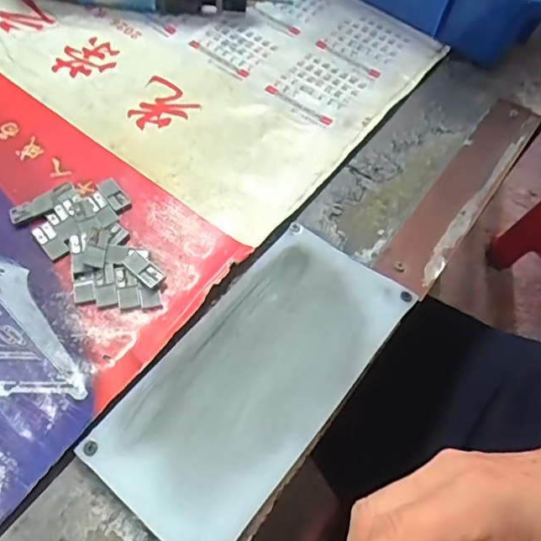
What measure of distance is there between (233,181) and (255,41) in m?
0.158

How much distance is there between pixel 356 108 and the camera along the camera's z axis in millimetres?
438

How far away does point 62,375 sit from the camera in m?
0.312

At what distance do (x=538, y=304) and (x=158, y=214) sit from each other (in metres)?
0.947

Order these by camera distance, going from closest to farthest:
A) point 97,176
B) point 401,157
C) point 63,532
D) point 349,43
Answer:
point 63,532
point 97,176
point 401,157
point 349,43

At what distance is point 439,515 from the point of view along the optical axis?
0.239m

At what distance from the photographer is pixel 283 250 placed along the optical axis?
0.359 meters

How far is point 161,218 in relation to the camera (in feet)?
1.224

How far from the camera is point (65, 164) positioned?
389mm

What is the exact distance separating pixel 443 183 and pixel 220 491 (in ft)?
0.853

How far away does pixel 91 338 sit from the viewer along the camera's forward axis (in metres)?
0.325

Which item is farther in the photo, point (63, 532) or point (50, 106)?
point (50, 106)

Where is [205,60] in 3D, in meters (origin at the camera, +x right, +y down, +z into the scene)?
(-0.055, -0.176, 0.457)

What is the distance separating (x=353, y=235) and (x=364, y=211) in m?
0.025

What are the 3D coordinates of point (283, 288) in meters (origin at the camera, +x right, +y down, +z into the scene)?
(0.008, 0.011, 0.346)

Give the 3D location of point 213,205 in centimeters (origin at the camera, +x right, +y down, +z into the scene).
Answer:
(-4.0, -4.6, 38.3)

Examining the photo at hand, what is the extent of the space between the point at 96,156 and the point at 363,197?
19.7 cm

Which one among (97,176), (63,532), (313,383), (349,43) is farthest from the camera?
(349,43)

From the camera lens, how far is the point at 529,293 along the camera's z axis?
111.5cm

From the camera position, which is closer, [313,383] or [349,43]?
[313,383]

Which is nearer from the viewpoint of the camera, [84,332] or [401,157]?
[84,332]

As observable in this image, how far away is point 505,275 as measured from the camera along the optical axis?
1.164 meters

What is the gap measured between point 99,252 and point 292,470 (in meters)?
0.175
